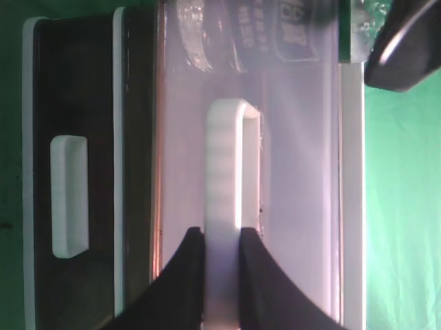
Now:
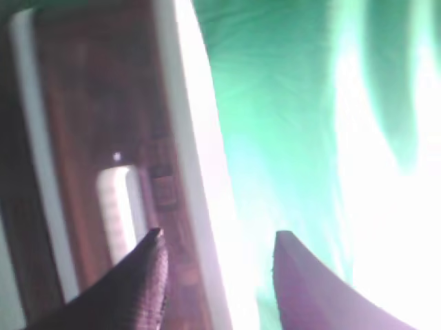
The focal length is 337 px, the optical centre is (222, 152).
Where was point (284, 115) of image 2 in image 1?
[407, 124]
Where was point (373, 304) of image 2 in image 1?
on the gripper
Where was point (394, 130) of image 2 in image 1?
out of view
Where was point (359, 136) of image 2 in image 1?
out of view
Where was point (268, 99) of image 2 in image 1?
[394, 106]
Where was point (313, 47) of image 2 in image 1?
out of view
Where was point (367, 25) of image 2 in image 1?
out of view
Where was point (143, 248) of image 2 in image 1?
on the gripper
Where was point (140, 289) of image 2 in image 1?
on the gripper
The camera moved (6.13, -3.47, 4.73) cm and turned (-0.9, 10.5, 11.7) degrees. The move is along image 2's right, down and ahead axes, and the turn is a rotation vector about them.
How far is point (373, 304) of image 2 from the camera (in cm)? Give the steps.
In image 1: it moves with the camera, so can't triangulate
Depth: about 7.5 cm
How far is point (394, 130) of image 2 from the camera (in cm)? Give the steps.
In image 1: out of view, so can't triangulate
Depth: about 40.7 cm
